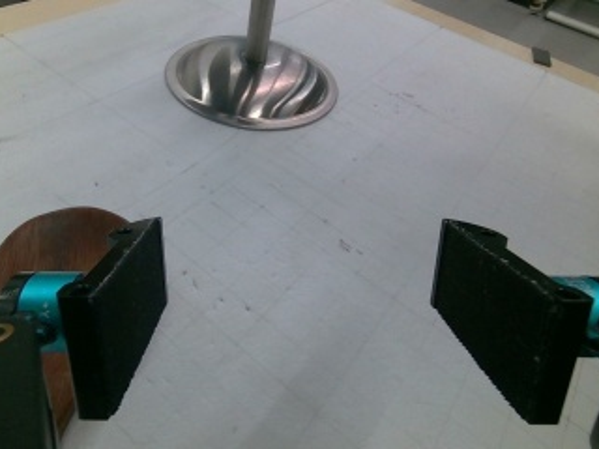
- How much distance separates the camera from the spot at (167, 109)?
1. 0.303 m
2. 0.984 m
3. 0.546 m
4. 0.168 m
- 1
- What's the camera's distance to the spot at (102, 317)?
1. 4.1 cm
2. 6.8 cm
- 2
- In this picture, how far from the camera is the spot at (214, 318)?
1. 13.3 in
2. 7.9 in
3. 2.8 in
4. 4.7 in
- 2
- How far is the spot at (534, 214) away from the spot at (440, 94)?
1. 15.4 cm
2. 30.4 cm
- 1
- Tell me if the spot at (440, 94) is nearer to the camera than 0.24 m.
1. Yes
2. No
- 2
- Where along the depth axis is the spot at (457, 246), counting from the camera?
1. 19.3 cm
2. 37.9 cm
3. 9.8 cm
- 3
